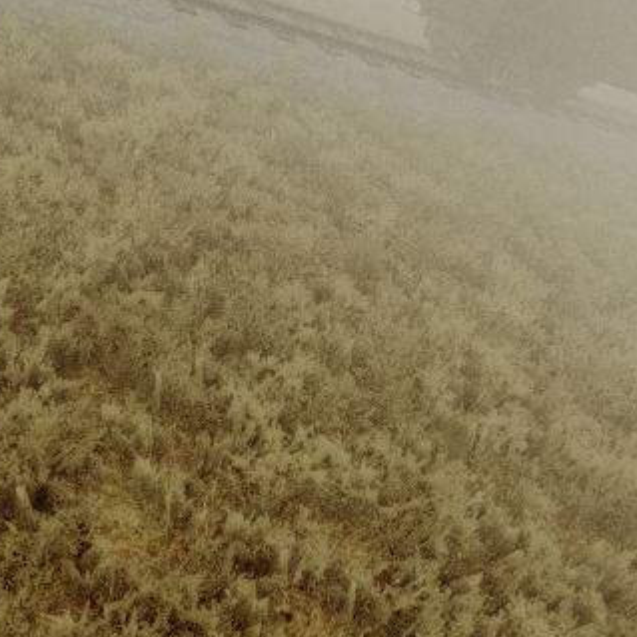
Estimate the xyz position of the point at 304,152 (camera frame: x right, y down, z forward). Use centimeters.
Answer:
(-19, -217, 813)

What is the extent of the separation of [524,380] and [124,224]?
12.7 feet

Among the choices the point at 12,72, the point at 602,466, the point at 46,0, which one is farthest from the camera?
the point at 46,0

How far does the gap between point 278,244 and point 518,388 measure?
2.50 m

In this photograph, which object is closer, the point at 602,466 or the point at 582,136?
the point at 602,466

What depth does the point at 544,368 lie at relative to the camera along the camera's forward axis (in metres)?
6.58

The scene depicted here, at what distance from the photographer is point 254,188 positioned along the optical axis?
6.99m

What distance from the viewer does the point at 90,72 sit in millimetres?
8214

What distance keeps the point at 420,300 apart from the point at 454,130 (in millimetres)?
5706

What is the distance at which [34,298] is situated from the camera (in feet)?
15.0

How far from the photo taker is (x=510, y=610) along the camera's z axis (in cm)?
393

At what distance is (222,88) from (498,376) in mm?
6151

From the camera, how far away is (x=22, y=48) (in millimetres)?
8086

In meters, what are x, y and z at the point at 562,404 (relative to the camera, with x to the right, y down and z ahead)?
(2.28, 0.78, 6.22)

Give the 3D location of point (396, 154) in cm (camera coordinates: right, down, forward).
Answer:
(124, -267, 1018)

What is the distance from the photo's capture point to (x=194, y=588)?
3180 mm

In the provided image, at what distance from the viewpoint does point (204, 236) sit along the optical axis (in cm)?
636

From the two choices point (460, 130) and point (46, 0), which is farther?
point (460, 130)

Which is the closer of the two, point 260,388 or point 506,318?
point 260,388

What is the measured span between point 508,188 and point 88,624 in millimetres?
9163

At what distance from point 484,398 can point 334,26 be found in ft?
35.2

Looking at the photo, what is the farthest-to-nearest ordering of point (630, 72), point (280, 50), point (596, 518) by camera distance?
point (630, 72)
point (280, 50)
point (596, 518)

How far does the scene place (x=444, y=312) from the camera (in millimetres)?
6557
